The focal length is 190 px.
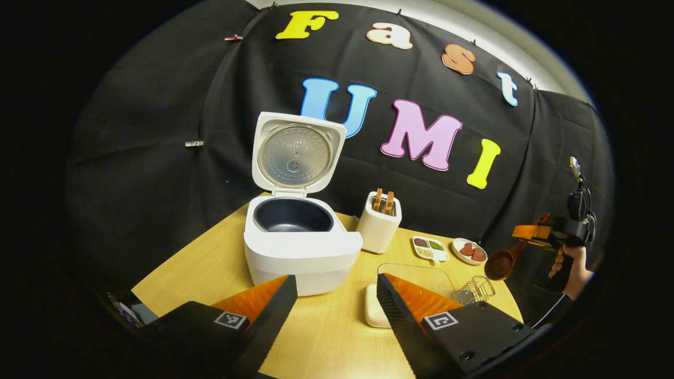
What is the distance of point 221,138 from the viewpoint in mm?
776

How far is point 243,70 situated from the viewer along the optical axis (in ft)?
2.143

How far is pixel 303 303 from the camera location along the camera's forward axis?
33.7 cm

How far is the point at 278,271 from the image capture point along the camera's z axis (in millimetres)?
277

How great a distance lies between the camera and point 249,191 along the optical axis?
0.888 m

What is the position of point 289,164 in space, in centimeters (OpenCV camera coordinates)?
(-13.1, -7.9, 49.3)

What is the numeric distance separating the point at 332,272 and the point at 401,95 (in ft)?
2.666

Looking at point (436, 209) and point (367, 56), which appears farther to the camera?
point (436, 209)

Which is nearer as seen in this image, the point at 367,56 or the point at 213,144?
the point at 367,56

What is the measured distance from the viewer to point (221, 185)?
86.5 centimetres

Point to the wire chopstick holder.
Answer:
[476,288]

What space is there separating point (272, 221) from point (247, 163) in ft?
1.611

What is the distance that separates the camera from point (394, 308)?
0.092 m

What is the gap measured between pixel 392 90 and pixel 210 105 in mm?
886

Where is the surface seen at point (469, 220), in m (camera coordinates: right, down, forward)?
(0.740, 0.193, 0.824)

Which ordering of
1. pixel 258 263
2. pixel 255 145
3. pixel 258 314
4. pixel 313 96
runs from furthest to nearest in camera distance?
pixel 313 96
pixel 255 145
pixel 258 263
pixel 258 314

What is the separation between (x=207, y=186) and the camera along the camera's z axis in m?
0.824

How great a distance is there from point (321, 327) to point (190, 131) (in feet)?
3.344
